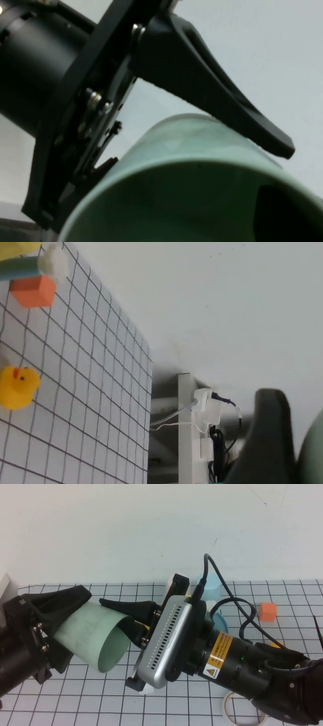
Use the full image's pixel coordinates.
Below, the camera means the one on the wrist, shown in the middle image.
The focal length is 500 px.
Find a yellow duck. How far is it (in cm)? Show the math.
Position in the image: (15, 385)
Endpoints: (12, 410), (17, 367)
Size in pixels = sqrt((17 - 12)**2 + (410 - 367)**2) = 43 px
Actual size ~ 5.2 cm
Depth = focal length * actual size / size in pixels = 500 * 5.2 / 43 = 60.5 cm
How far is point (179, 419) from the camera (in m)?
1.311
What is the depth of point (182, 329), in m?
1.054
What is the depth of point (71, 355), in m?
0.769
